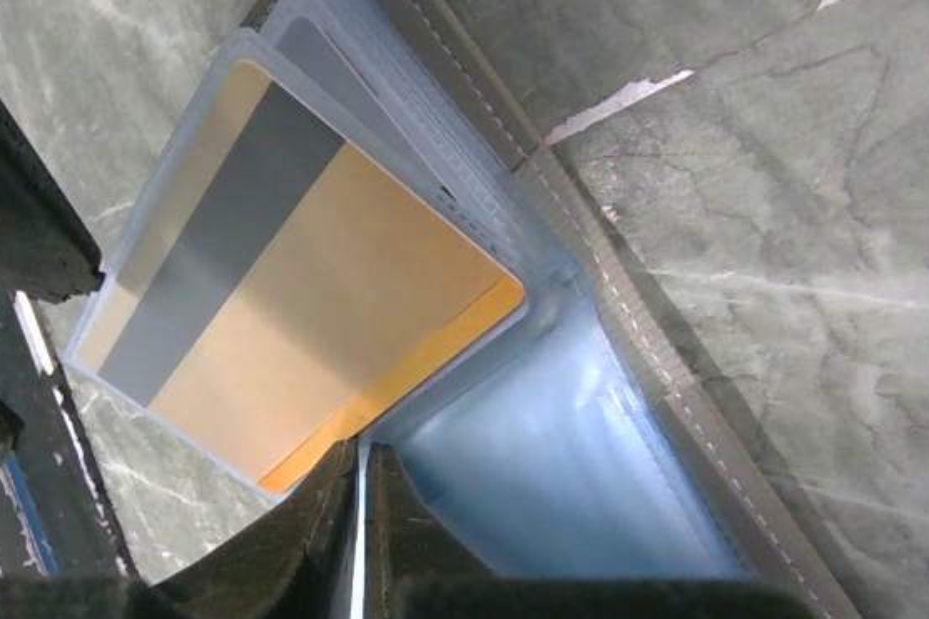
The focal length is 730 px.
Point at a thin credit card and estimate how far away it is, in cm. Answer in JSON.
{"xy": [304, 290], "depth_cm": 12.7}
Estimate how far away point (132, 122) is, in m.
0.19
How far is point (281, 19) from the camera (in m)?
0.12
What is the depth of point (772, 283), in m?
0.10
